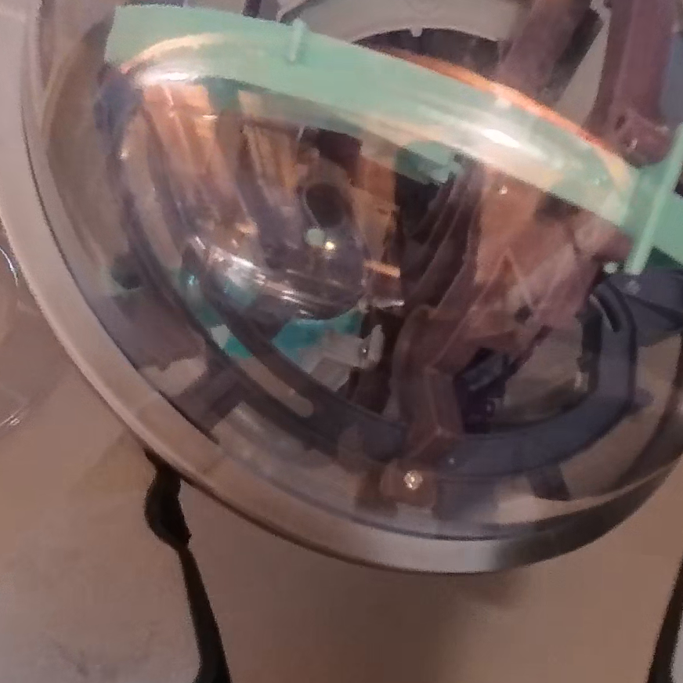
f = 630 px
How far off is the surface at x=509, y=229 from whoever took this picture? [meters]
~0.078m
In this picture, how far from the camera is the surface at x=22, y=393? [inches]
~10.8in
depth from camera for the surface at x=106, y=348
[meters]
~0.091m
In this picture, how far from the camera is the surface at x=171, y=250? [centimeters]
~8.7cm
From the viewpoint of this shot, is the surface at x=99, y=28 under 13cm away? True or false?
True
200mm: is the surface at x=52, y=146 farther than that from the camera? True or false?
False
